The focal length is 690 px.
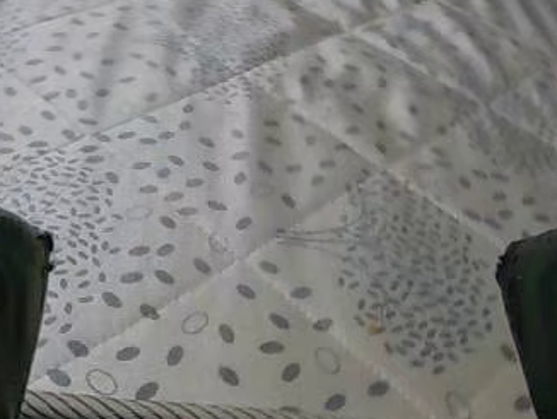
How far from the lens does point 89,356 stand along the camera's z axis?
23.6 cm

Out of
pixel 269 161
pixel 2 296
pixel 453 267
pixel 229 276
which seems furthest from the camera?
pixel 269 161

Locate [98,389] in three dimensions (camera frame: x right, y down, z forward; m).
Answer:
(-0.060, 0.060, 0.228)

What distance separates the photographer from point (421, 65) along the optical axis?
0.435m

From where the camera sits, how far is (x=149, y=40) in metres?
0.397

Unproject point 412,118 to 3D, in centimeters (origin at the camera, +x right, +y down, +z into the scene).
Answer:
(7.3, -4.9, 38.8)

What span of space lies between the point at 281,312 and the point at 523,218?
14.2cm

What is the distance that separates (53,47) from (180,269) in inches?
6.76

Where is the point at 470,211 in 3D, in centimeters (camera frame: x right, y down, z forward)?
(9.1, 0.1, 33.8)

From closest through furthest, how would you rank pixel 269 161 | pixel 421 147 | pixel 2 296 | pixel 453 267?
pixel 2 296 → pixel 453 267 → pixel 269 161 → pixel 421 147

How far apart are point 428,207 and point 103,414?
7.16 inches

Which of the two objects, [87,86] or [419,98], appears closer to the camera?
[87,86]

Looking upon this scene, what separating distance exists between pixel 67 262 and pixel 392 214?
148 millimetres

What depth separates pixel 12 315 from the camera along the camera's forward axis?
8.1 centimetres

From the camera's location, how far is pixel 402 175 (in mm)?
349

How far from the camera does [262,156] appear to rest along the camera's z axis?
0.337 meters

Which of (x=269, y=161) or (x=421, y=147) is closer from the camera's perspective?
(x=269, y=161)

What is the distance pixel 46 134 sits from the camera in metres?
0.320

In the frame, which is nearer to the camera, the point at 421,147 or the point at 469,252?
the point at 469,252

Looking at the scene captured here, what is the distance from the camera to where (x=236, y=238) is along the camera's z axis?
293 mm

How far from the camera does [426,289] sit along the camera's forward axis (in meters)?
0.293

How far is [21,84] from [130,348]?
0.170 m

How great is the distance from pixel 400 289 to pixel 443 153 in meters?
0.107
